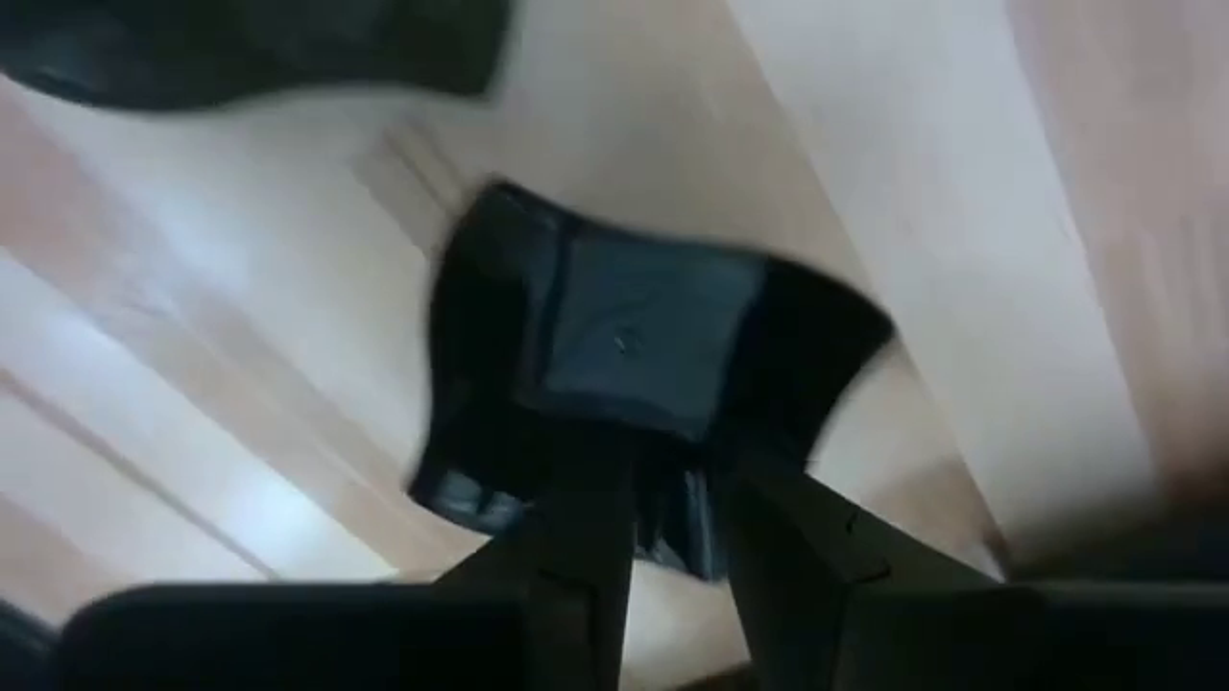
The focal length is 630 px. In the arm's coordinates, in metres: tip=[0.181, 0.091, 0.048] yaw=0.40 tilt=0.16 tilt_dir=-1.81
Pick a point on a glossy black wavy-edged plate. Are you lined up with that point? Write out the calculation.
Glossy black wavy-edged plate: at (676, 352)
Spot straight below the gripper: (677, 332)
Offset right in the image ≈ 0.000 m
Offset up in the image ≈ -0.005 m
Image right, in the arm's axes = (cos(yaw), sin(yaw)) = (cos(0.40), sin(0.40)) = (0.921, 0.389)
Image up, in the arm's axes = (-sin(yaw), cos(yaw)) = (-0.389, 0.921)
Move = offset right × image right + offset up × image up = 0.000 × (0.921, 0.389) + (-0.005) × (-0.389, 0.921) = (0.002, -0.005) m
Goal = tip + move = (0.181, 0.091) + (0.002, -0.005) = (0.183, 0.086) m
Length of the move = √(0.002² + (-0.005)²) = 0.005 m
Lined up (within 0.02 m)? 0.005 < 0.02, so yes
